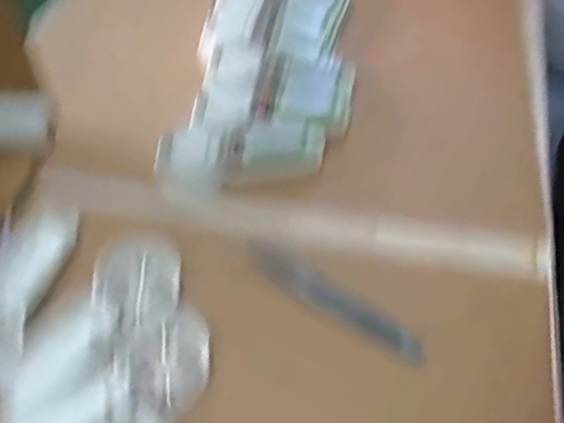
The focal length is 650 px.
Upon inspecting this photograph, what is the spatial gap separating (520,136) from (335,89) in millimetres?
180

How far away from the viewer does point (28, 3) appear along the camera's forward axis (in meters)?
0.679

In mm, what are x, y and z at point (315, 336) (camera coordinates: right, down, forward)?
(18, 68, 353)

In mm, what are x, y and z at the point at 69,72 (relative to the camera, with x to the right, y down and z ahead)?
(-211, -138, 644)

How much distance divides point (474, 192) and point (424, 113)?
0.088 metres

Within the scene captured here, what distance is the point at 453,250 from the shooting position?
15.65 inches

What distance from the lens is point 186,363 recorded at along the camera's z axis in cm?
33.9

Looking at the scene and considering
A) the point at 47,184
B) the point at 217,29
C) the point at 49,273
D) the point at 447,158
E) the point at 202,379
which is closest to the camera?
the point at 202,379

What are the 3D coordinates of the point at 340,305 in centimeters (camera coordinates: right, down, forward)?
(3.3, 5.4, 37.1)

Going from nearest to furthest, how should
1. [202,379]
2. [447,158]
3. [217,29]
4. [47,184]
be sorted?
[202,379], [47,184], [217,29], [447,158]

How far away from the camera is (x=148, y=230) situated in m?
0.389

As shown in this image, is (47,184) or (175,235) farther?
(47,184)

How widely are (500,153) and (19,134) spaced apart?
15.37 inches

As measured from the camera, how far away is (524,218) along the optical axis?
585 mm

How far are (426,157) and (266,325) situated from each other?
293 mm

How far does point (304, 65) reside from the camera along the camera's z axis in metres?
0.481

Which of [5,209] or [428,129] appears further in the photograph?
[428,129]

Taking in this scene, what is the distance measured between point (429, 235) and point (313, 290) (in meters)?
0.086

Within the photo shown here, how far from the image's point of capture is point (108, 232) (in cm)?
39.7

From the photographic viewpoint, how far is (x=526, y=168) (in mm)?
566

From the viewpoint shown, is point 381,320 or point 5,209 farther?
point 5,209

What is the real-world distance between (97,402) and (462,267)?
22.0 cm

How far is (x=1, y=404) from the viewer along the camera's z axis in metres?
0.322
